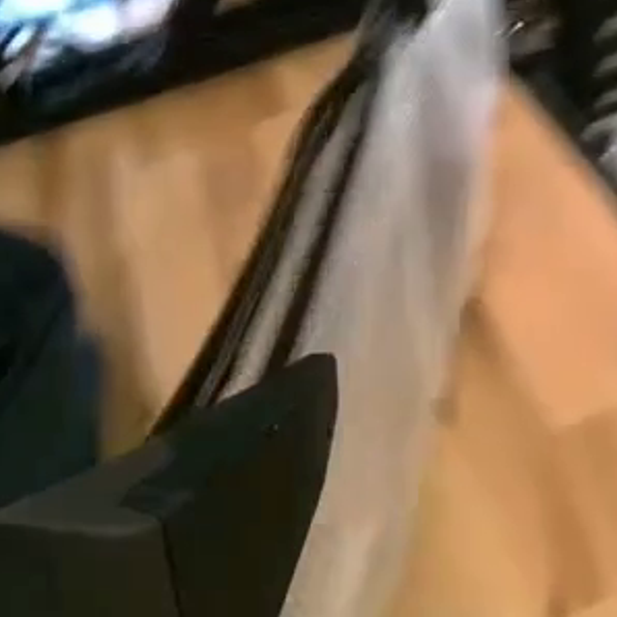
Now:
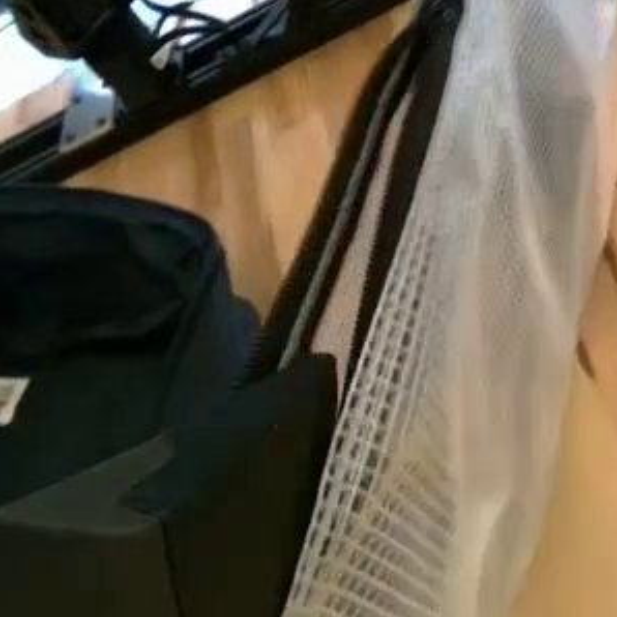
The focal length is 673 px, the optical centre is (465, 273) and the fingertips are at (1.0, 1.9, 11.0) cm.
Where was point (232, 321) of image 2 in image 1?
[78, 356]
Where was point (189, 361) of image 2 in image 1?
[23, 398]
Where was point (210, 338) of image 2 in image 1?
[51, 374]
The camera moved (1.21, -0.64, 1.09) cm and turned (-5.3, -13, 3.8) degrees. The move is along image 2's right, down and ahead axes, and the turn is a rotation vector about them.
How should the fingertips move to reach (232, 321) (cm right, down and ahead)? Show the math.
Same point in image 1: (78, 356)
Lens distortion: small, but the shift is too small to rely on once the turn is undone
Depth ≈ 33.3 cm
Right of the camera = (x − centre x) × depth / focal length = (232 − 465) × 33.3 / 673 = -11.5 cm
Down from the camera = (y − centre y) × depth / focal length = (321 − 273) × 33.3 / 673 = 2.4 cm
Offset = (right, down, depth) − fingertips = (-11.5, 2.4, 33.3) − (1.0, 1.9, 11.0) = (-12.5, 0.5, 22.3) cm
Would the fingertips close on that exact spot? no
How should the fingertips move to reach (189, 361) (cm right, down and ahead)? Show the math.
Same point in image 1: (23, 398)
Lens distortion: small, but the shift is too small to rely on once the turn is undone
Depth ≈ 31.9 cm
Right of the camera = (x − centre x) × depth / focal length = (189 − 465) × 31.9 / 673 = -13.1 cm
Down from the camera = (y − centre y) × depth / focal length = (361 − 273) × 31.9 / 673 = 4.2 cm
Offset = (right, down, depth) − fingertips = (-13.1, 4.2, 31.9) − (1.0, 1.9, 11.0) = (-14.1, 2.3, 20.9) cm
Would the fingertips close on that exact spot? no
